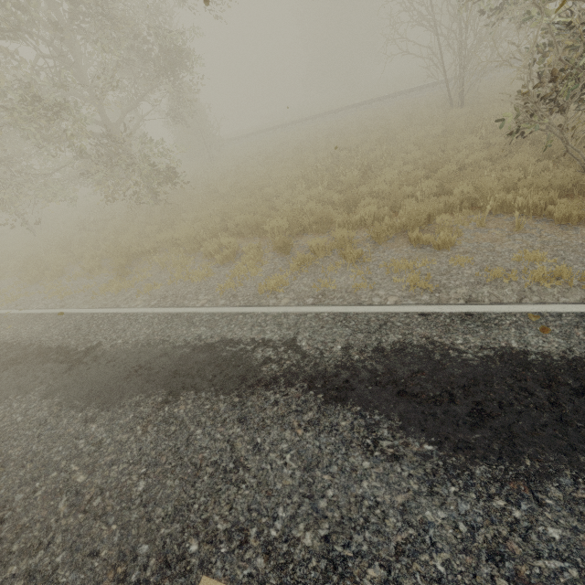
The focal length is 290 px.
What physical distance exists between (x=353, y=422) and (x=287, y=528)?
1.14 m

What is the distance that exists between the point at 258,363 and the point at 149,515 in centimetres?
203

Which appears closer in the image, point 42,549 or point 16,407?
point 42,549

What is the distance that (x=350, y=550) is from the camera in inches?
91.0

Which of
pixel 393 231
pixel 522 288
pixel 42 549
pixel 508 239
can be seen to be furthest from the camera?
pixel 393 231

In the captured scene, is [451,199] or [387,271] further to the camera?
[451,199]

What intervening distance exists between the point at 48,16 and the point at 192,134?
1219 centimetres

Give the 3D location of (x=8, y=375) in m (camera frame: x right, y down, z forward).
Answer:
(-5.51, 1.61, 5.68)

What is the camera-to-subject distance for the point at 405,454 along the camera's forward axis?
109 inches

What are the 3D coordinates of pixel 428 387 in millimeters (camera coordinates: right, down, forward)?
(1532, 1068, 3301)

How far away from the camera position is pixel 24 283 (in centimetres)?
1102

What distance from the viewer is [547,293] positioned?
421 cm

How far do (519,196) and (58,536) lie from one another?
9.36 meters

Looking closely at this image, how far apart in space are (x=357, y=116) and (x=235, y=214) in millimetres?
18620

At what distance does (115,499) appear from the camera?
10.3 ft

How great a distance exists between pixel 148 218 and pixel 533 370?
13801 millimetres

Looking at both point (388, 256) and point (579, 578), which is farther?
point (388, 256)

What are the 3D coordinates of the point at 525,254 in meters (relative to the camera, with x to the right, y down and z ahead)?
(4.03, -0.66, 5.07)

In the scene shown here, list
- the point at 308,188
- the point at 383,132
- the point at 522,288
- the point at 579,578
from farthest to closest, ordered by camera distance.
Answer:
1. the point at 383,132
2. the point at 308,188
3. the point at 522,288
4. the point at 579,578

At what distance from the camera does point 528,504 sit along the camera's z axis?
7.45 ft

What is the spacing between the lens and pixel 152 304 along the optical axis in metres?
6.99

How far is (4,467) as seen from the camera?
385 cm

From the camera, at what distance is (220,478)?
303cm
